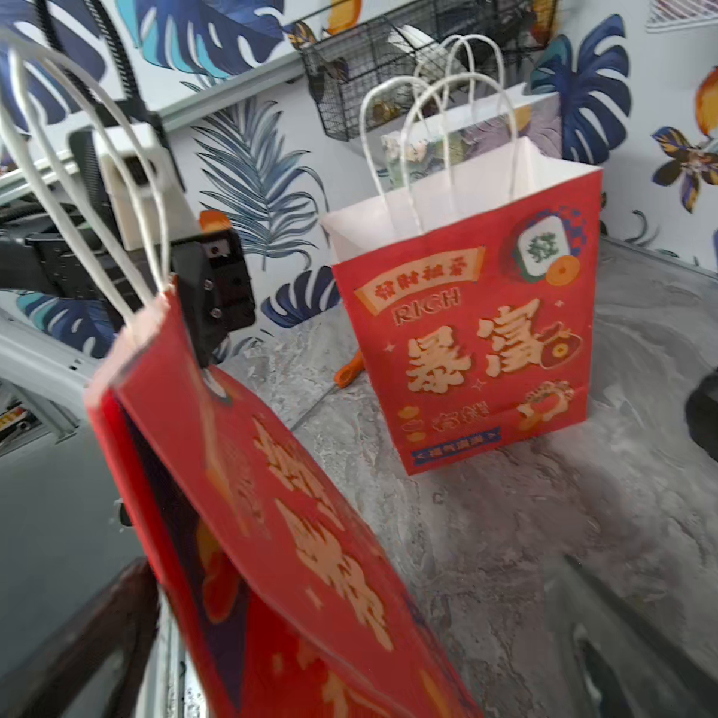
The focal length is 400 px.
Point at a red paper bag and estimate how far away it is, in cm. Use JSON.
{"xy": [469, 300], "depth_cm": 34.7}
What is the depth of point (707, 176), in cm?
54.6
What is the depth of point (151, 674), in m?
0.394
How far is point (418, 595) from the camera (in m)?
0.373
